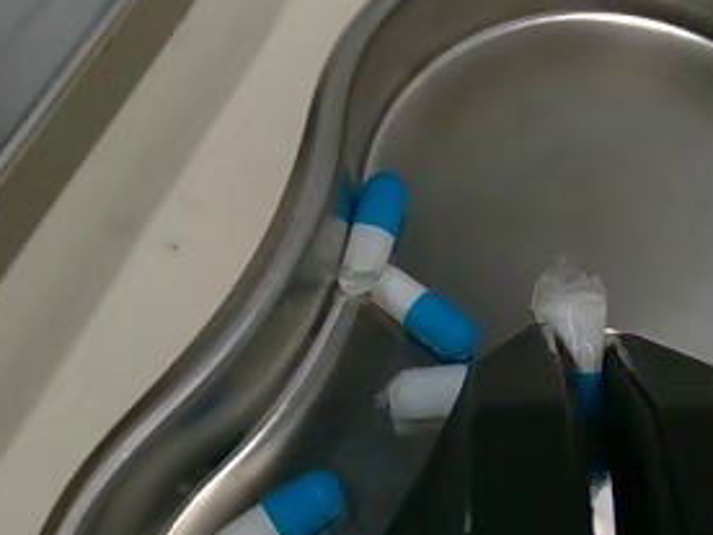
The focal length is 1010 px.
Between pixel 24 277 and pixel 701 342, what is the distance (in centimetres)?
11.3

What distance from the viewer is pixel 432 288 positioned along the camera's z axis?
0.543 feet

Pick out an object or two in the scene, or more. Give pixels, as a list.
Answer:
- pinched blue-white capsule (569, 293)

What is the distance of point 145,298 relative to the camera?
6.80 inches

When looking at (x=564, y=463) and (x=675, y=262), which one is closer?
(x=564, y=463)

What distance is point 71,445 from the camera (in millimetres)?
163

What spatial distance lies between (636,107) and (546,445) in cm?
12.5

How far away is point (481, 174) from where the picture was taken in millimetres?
178

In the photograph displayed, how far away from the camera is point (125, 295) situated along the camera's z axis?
0.173 meters

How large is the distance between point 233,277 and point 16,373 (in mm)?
37

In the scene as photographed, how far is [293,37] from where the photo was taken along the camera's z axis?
0.642 feet

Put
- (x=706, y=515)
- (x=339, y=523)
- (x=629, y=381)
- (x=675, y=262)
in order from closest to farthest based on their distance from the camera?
(x=706, y=515) → (x=629, y=381) → (x=339, y=523) → (x=675, y=262)

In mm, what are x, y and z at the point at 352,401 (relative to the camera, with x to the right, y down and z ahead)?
(0, 21, 159)

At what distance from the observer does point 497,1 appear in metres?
0.181

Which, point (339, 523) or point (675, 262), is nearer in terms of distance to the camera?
point (339, 523)

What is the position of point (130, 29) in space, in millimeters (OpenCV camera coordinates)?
(-41, -44, 196)

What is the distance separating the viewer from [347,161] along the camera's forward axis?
16.3 centimetres

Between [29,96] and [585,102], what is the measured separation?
3.70 inches
